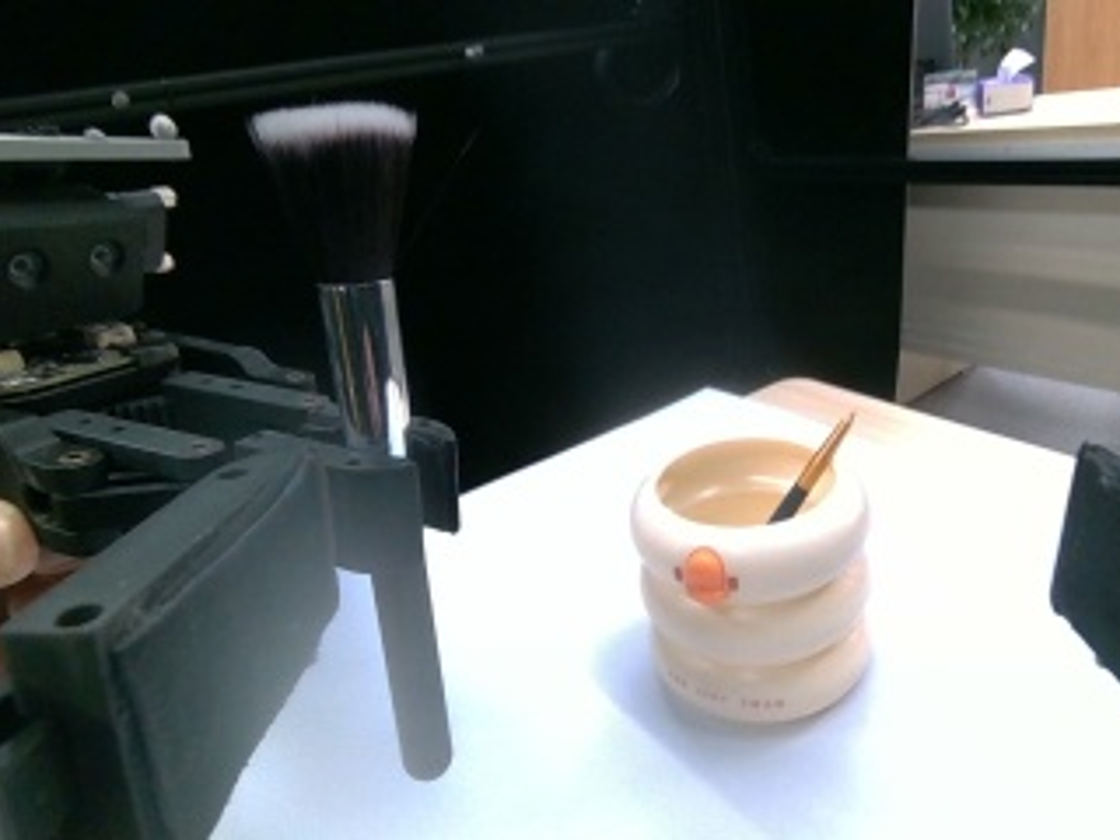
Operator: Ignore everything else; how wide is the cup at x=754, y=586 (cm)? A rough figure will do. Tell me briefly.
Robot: 9 cm wide.
